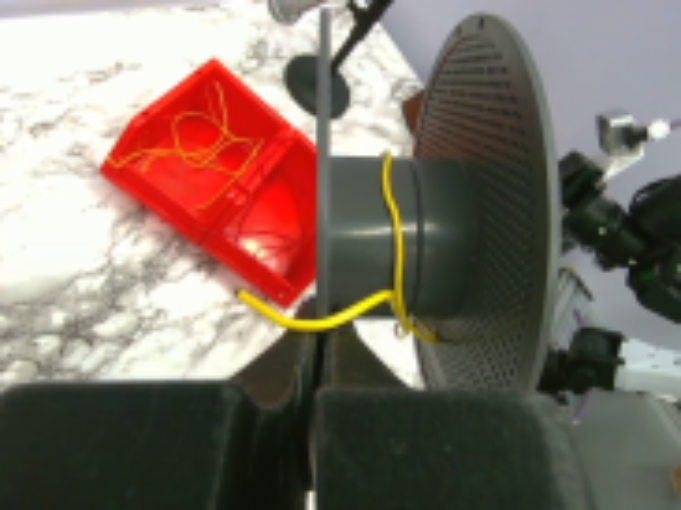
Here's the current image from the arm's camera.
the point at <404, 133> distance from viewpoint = 760 millimeters
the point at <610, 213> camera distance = 469 millimeters
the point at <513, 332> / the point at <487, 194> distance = 52 millimeters
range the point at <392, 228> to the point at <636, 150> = 415 millimeters
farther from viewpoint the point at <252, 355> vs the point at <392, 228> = the point at <252, 355>
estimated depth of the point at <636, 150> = 438 millimeters
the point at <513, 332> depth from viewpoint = 133 millimeters
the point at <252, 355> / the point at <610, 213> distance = 435 millimeters
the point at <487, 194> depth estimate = 155 millimeters
